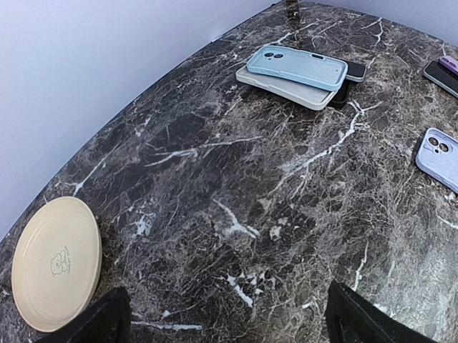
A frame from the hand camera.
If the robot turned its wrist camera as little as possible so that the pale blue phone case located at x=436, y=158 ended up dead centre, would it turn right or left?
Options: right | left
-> right
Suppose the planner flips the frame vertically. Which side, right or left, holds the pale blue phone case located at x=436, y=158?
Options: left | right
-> right
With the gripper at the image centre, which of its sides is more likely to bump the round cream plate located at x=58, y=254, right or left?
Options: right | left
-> left
